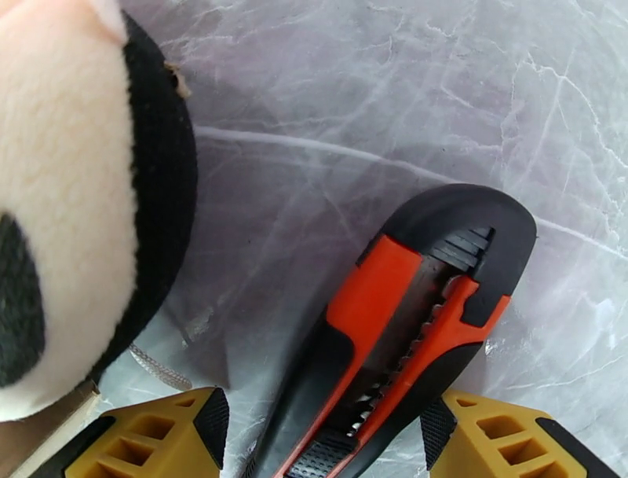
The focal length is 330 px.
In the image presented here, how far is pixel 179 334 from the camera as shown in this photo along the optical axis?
0.308 feet

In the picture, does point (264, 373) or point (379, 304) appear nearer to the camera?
point (379, 304)

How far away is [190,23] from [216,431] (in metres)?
0.121

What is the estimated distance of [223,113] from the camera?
8.2 cm

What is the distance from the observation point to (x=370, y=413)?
8.1 cm

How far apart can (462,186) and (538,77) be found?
4.7 cm

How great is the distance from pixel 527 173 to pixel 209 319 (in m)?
0.099

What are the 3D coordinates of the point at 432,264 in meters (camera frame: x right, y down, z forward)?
(0.026, 0.006, 0.078)

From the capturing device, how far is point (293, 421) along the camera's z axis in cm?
8.0

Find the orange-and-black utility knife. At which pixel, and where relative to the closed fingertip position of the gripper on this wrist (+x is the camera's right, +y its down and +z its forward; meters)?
(408, 314), offset (0.020, -0.030, -0.009)

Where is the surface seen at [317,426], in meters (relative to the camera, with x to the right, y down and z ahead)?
(-0.001, 0.051, 0.080)

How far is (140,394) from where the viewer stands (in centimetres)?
10.2

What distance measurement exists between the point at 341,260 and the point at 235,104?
50 millimetres

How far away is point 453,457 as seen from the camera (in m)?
0.064

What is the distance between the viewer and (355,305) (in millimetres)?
71

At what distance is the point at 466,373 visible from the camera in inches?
3.40
